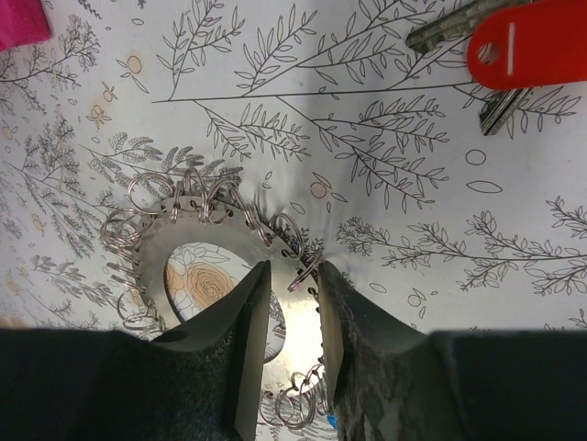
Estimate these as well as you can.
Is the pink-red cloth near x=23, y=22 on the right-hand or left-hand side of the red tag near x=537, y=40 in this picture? left
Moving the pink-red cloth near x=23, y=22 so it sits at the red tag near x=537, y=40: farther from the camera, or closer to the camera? closer
